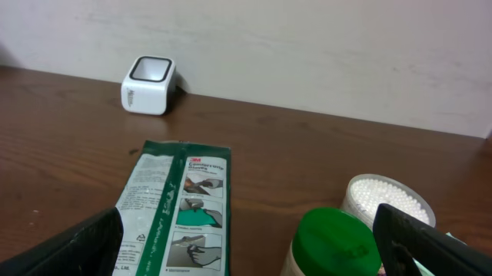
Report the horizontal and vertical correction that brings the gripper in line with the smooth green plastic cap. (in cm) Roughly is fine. right by 7, down by 8
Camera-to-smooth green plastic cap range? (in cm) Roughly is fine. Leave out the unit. 19
